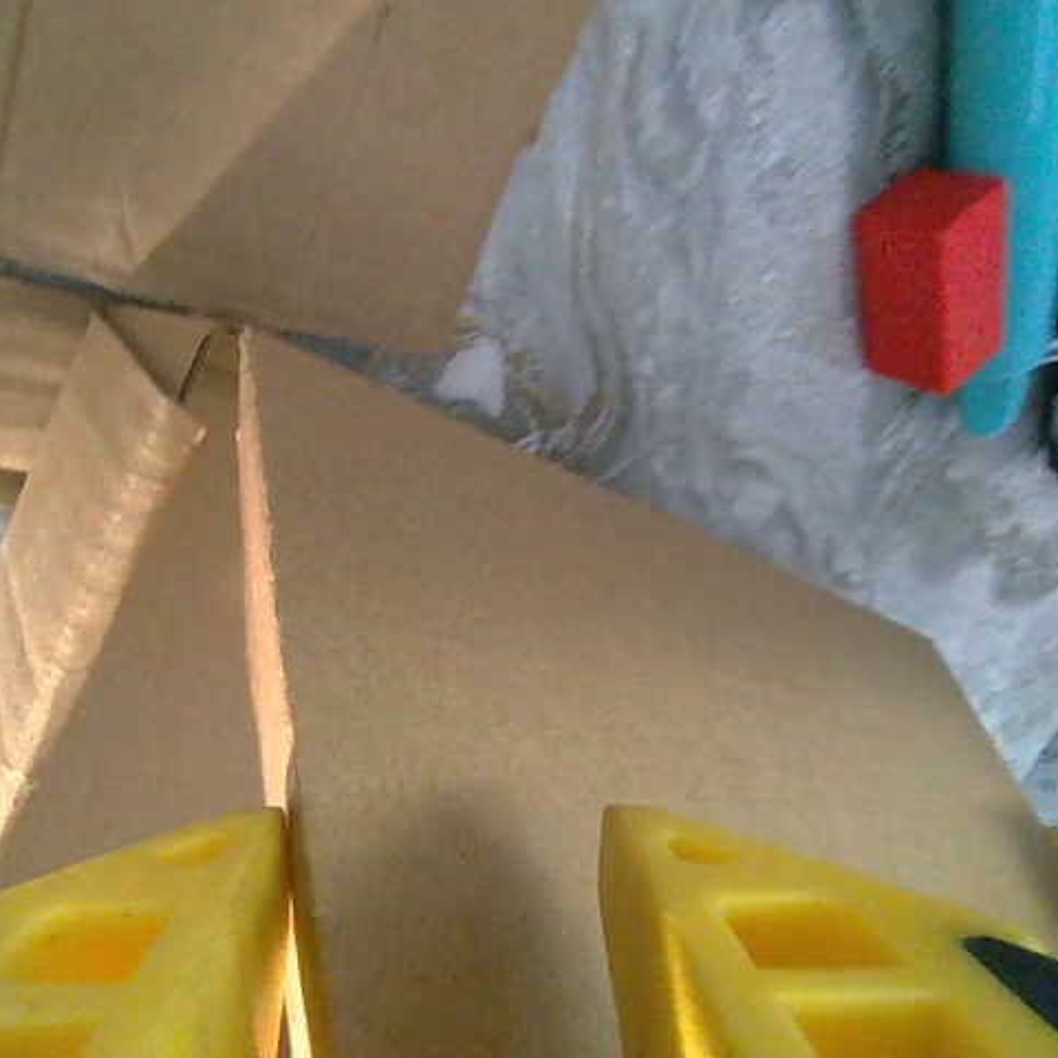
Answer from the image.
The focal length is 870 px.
The real width of the red block near [933, 236] is roughly 4 centimetres.
Lengthwise, the red block near [933, 236] comes in at around 7 centimetres.
The vector from the red block near [933, 236] to the plain cardboard near [256, 159] has a length of 19 centimetres.
